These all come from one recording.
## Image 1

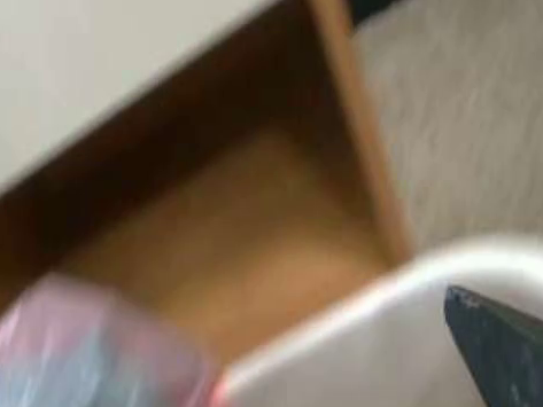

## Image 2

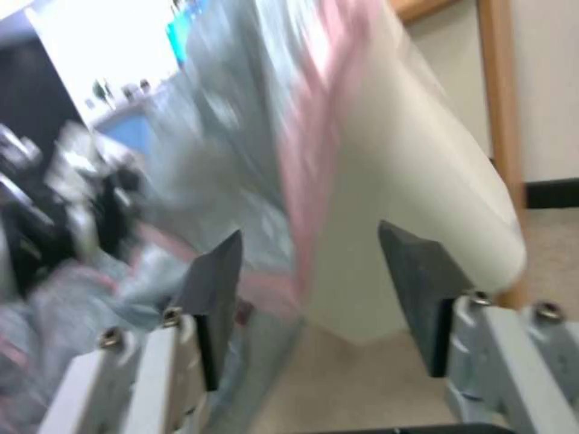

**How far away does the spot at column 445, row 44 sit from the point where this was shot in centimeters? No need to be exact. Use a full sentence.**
From where the picture was taken, the spot at column 445, row 44 is about 36 centimetres away.

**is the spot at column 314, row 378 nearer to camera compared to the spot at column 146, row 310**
Yes.

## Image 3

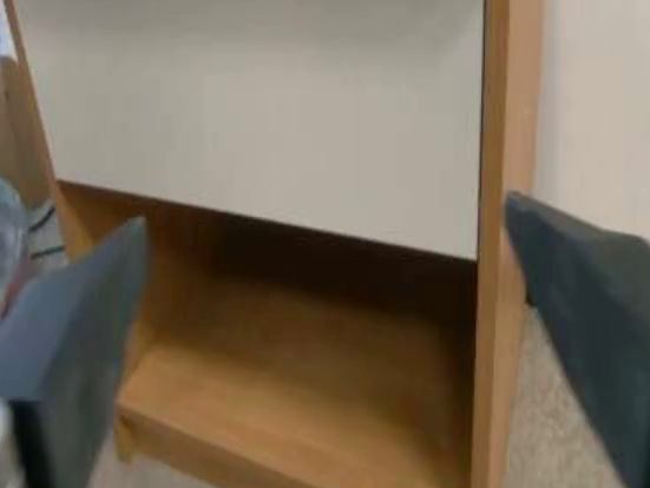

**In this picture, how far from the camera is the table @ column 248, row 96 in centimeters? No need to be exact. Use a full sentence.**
The table @ column 248, row 96 sits 41 centimetres from the camera.

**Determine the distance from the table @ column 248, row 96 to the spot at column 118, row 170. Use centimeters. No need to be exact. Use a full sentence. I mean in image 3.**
The table @ column 248, row 96 and the spot at column 118, row 170 sit about 15 centimetres from each other.

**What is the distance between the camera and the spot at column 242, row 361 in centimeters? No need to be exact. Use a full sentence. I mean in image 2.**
The camera's distance to the spot at column 242, row 361 comes out to 73 centimetres.

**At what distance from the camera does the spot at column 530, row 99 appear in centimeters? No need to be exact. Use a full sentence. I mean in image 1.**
From the lens, the spot at column 530, row 99 is about 60 centimetres away.

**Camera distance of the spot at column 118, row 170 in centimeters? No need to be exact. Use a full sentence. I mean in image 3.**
From the lens, the spot at column 118, row 170 is about 49 centimetres away.

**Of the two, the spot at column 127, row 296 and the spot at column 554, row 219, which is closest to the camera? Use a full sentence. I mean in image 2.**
Between the spot at column 127, row 296 and the spot at column 554, row 219, the one more in the foreground is the spot at column 554, row 219.

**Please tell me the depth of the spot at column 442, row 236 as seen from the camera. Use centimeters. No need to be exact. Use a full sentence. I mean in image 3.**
The spot at column 442, row 236 lies at roughly 41 centimetres from the camera.

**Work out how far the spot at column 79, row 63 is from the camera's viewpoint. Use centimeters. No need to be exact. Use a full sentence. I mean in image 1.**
From the lens, the spot at column 79, row 63 is about 32 centimetres away.

